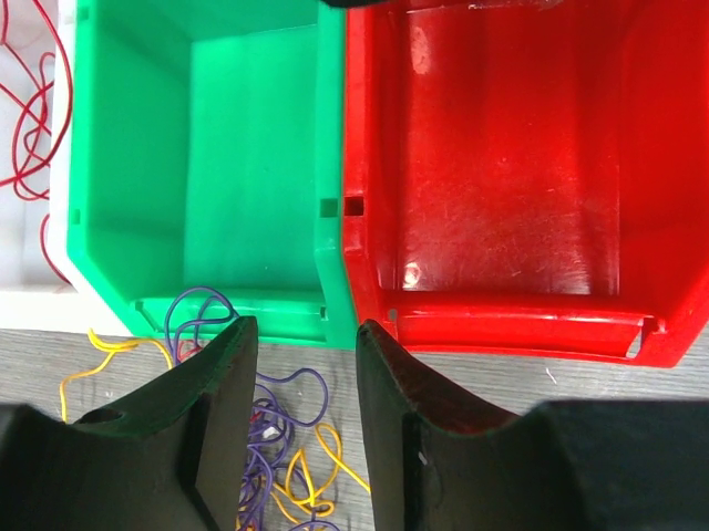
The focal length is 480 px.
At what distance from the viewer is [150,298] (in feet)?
0.770

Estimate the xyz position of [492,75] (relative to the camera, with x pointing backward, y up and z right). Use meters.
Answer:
(-0.235, 0.091, 0.065)

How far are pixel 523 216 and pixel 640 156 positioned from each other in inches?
1.99

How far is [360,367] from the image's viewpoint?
0.126 metres

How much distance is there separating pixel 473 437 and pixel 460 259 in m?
0.196

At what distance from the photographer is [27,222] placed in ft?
0.961

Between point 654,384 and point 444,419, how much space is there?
0.188 m

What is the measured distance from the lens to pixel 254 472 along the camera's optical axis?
0.246m

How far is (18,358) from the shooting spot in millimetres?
293

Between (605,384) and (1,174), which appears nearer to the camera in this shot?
(605,384)

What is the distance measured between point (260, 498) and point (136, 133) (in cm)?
19.8

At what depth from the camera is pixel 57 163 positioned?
199 millimetres

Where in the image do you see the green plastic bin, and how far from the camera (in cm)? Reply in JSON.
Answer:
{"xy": [99, 133], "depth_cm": 20.1}

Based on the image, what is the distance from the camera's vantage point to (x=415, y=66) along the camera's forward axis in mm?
243

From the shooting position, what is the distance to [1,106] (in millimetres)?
280

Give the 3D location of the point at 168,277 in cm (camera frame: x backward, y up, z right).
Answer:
(-25.1, -0.6, -10.1)

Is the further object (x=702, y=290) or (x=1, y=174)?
(x=1, y=174)

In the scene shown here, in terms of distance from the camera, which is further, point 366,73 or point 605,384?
point 605,384
